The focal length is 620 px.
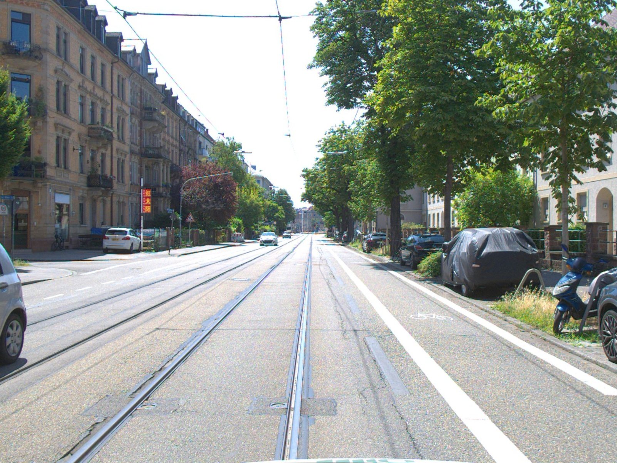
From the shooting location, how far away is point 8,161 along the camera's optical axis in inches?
1024

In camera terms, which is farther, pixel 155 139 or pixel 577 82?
pixel 155 139

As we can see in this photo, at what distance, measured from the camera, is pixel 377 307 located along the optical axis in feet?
43.0

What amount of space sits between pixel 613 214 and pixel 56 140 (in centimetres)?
3443

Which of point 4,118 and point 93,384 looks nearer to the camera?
point 93,384

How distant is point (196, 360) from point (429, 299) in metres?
8.58

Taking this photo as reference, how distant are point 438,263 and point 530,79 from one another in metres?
9.97

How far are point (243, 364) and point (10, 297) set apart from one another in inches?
107

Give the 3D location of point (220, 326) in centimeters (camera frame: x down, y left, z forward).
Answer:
(147, 143, 1016)

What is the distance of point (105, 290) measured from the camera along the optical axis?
16455mm

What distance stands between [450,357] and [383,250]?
105 ft

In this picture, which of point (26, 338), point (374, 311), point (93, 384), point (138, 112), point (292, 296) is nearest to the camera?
point (93, 384)

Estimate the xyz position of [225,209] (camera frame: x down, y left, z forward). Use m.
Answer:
(-2.28, 9.13, 69.05)

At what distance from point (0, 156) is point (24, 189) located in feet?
49.0

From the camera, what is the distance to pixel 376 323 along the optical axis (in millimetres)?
10717

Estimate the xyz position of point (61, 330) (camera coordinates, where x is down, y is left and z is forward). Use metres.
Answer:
(1.47, 3.84, 9.84)

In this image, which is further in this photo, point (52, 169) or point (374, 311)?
point (52, 169)

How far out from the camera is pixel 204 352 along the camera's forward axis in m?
8.10

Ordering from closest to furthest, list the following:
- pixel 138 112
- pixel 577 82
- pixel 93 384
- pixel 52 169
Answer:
pixel 93 384 < pixel 577 82 < pixel 52 169 < pixel 138 112

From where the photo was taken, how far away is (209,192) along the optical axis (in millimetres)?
68686

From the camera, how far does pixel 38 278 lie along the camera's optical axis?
7.98 meters

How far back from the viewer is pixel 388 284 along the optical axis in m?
19.2

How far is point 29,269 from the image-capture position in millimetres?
7966
